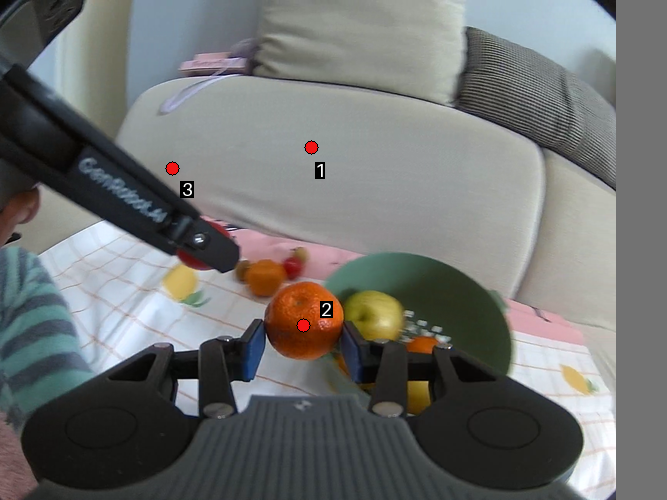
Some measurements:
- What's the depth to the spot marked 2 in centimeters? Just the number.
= 12.7
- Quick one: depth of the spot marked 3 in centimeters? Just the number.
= 55.5
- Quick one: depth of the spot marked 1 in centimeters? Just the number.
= 46.9
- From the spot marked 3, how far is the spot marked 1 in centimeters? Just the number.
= 31.1
